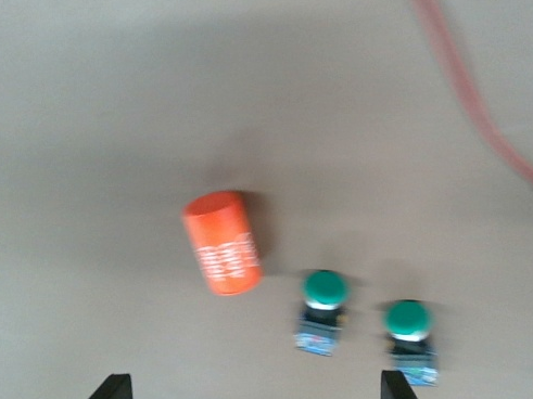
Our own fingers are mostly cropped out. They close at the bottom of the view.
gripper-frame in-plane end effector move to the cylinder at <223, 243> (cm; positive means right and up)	(-4.1, 2.9)
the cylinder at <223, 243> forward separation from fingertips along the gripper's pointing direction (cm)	18.2
